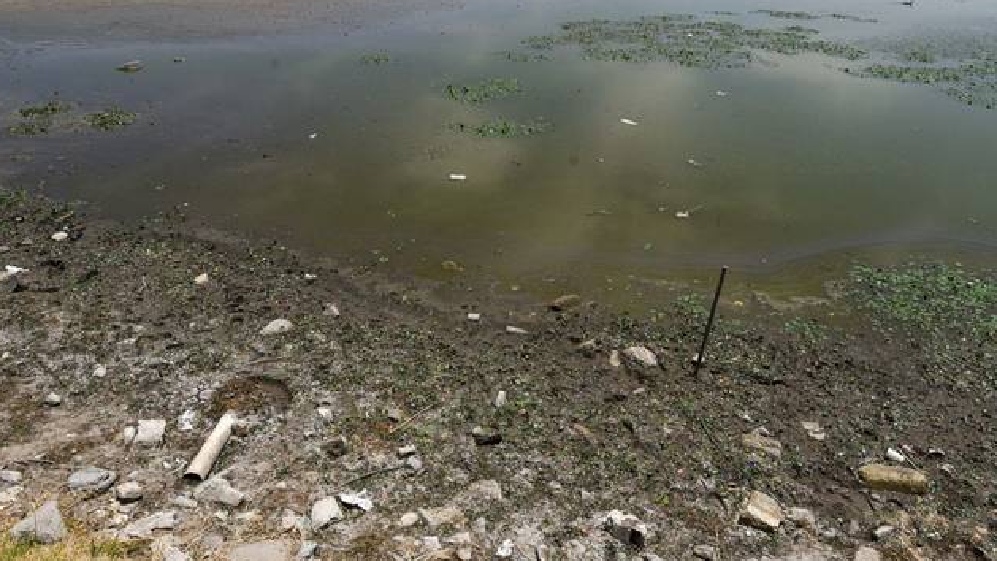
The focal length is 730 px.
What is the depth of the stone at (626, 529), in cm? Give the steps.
Endpoints: (605, 517), (648, 538)
Physical size ≈ 34.0 cm
Apparent size = sqrt((648 - 605)^2 + (538 - 517)^2) = 48 px
Depth = focal length * physical size / apparent size = 730 * 34.0 / 48 = 517.1 cm
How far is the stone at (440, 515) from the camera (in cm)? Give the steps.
Endpoints: (421, 519), (463, 514)
Physical size ≈ 30.1 cm
Apparent size = sqrt((463 - 421)^2 + (519 - 514)^2) = 42 px
Depth = focal length * physical size / apparent size = 730 * 30.1 / 42 = 523.2 cm
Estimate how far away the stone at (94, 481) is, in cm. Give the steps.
Endpoints: (66, 479), (116, 479)
Physical size ≈ 35.5 cm
Apparent size = 116 - 66 = 50 px
Depth = focal length * physical size / apparent size = 730 * 35.5 / 50 = 518.3 cm
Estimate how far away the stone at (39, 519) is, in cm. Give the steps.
Endpoints: (10, 531), (67, 531)
Physical size ≈ 37.2 cm
Apparent size = 67 - 10 = 57 px
Depth = focal length * physical size / apparent size = 730 * 37.2 / 57 = 476.4 cm
